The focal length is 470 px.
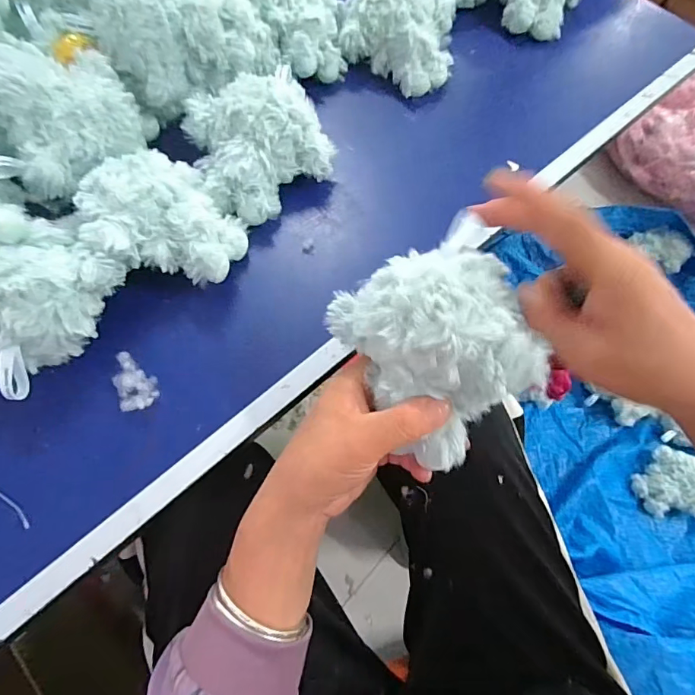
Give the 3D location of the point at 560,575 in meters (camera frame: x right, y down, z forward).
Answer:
(0.180, 0.192, 0.396)

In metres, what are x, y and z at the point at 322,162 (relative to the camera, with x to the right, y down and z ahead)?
(-0.023, -0.168, 0.428)

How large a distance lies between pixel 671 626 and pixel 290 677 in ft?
2.422

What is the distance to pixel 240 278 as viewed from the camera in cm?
40.5

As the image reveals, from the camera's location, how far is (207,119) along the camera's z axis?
1.339 ft

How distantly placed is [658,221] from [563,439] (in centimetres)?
55.3

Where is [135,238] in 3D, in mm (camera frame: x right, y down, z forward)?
(-160, -82, 355)

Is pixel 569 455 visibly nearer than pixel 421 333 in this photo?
No

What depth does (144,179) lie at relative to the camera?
0.363m

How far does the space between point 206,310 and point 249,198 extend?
0.105 metres

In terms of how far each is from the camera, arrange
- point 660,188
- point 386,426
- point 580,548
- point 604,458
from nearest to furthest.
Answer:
point 386,426 → point 580,548 → point 604,458 → point 660,188

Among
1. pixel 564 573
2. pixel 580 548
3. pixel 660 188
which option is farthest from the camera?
pixel 660 188

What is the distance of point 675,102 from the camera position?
1.094 metres

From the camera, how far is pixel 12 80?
0.359m

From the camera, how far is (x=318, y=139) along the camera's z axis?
0.424 meters

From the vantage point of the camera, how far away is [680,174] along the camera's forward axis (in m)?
1.059

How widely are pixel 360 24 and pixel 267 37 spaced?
3.89 inches

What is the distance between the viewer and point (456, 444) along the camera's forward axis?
288mm

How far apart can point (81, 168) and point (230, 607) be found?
358mm

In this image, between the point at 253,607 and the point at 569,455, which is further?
the point at 569,455

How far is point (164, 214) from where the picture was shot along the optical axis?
1.197ft

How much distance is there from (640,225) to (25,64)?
115.7 centimetres

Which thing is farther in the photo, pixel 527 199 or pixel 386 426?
pixel 386 426
